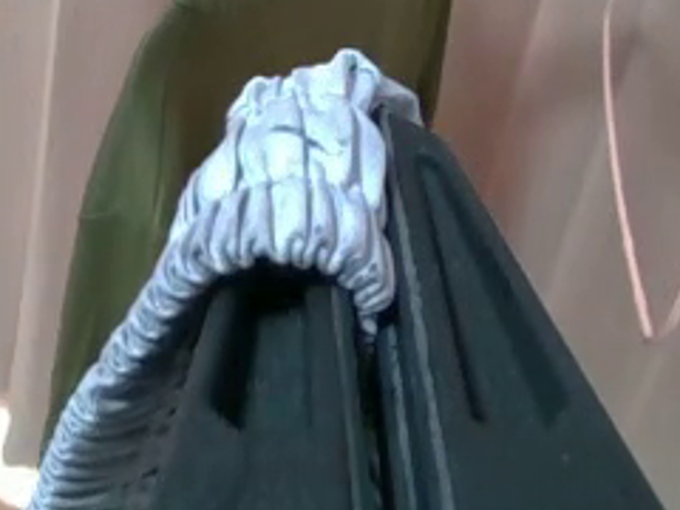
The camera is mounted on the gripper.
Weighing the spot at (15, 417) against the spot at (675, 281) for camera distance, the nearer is the spot at (675, 281).
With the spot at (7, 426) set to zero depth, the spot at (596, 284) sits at -40.6 cm.
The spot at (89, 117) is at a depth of 97.9 cm.
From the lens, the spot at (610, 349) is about 87.9 cm away.
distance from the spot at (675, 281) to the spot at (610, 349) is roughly 9.5 cm
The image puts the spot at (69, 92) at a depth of 96.7 cm.
